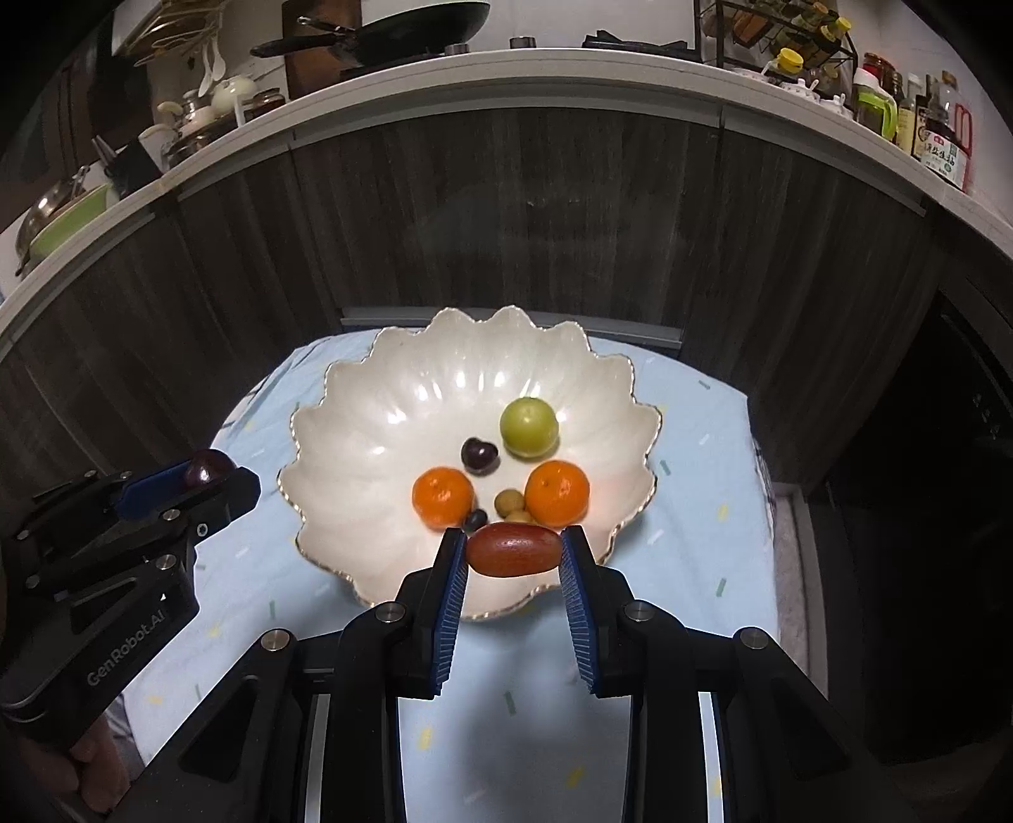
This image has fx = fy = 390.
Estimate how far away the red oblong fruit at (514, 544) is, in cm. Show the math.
Real span ~ 1.7 cm
Edges: (514, 521), (514, 577)
Apparent span = 577 - 521 = 56 px
Distance = focal length * real span / apparent span = 390 * 1.7 / 56 = 11.8 cm
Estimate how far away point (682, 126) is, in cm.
31.3
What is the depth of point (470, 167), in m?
0.414
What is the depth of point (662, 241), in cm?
43.9
